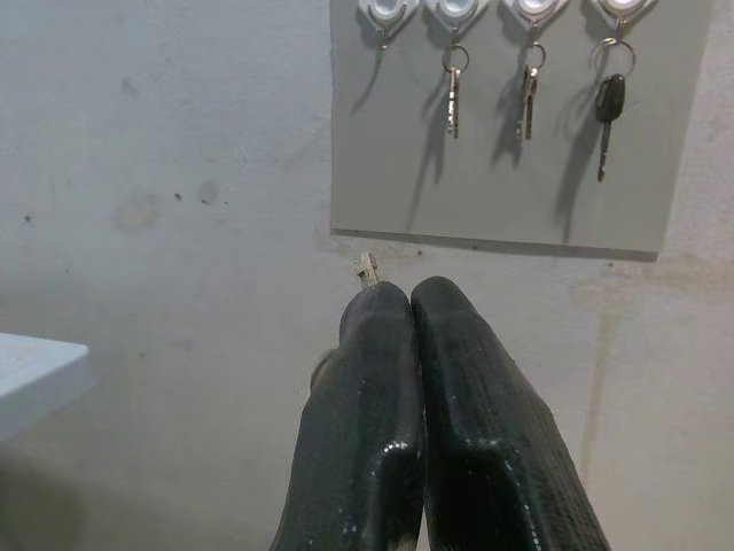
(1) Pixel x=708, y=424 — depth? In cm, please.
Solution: Pixel x=708, y=424 is at a depth of 42 centimetres.
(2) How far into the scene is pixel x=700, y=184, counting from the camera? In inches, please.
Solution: The z-distance from the camera to pixel x=700, y=184 is 15 inches.
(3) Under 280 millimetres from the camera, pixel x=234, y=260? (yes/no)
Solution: no
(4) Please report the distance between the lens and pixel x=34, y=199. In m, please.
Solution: The depth of pixel x=34, y=199 is 0.59 metres.
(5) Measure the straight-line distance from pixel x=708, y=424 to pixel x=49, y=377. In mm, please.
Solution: The distance from pixel x=708, y=424 to pixel x=49, y=377 is 621 millimetres.
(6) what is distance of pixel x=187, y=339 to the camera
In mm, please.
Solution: The range from the camera to pixel x=187, y=339 is 579 millimetres.
